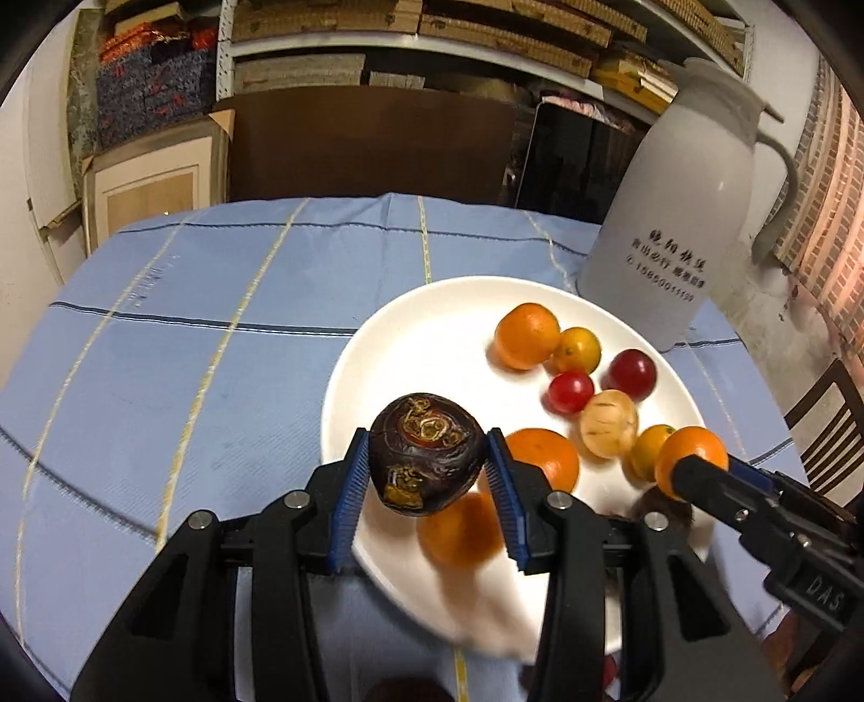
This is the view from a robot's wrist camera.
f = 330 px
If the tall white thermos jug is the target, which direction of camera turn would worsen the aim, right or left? Left
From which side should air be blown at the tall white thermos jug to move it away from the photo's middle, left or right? Left
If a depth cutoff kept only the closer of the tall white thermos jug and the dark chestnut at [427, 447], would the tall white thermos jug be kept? No
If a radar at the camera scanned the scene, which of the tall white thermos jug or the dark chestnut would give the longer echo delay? The tall white thermos jug
